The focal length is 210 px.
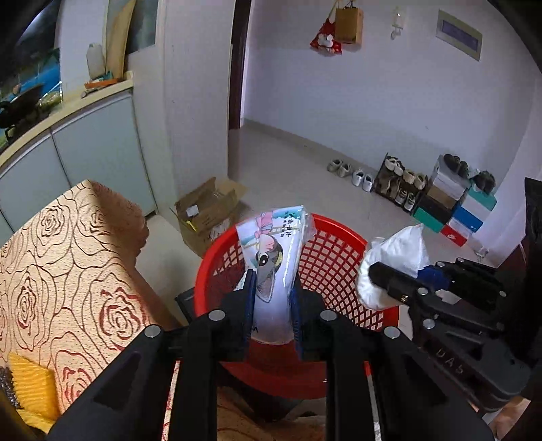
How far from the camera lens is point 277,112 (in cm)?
186.7

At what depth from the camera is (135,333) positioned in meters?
0.128

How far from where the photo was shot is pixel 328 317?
75 mm

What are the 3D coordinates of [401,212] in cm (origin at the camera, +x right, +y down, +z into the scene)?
(102.4, -9.9, 140.2)

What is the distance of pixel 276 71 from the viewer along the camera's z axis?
61.99 inches

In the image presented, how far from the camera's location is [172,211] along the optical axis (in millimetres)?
952

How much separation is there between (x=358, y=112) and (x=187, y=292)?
1.730m

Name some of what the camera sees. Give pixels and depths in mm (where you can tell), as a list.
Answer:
- open cardboard box [207,210]: 881 mm
- printed cartoon wrapper [271,265]: 110 mm
- rose-patterned bench [68,258]

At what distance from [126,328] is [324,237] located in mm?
245

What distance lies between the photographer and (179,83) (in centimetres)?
53.7

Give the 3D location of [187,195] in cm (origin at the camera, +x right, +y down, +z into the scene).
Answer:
(-37.5, -13.3, 88.0)

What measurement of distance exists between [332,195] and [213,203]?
2.856 ft

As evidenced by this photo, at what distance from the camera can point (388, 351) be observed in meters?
0.054

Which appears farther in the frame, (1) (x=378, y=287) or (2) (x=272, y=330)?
(1) (x=378, y=287)

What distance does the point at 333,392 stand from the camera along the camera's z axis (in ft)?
0.140

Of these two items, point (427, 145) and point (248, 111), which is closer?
point (427, 145)

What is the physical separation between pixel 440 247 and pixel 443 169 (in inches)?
23.05

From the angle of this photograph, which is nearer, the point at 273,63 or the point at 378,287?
the point at 378,287
